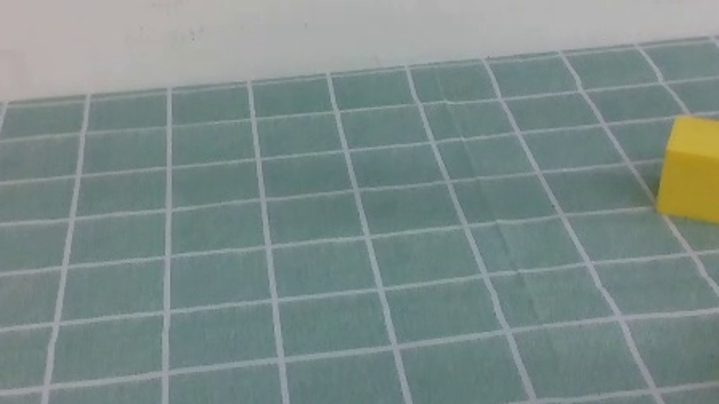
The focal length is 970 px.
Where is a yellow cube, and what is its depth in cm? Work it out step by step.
Position in the image: (705, 159)
Opposite edges: (694, 218), (713, 120)
Span in the image = √((713 − 694)² + (218 − 120)²) = 100 px
True span ≈ 4.9 cm
Depth = focal length × true span / span in the image = 970 × 4.9 / 100 = 47.5 cm
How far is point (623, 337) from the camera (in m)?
0.425
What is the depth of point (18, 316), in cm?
45.3
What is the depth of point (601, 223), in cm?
49.5
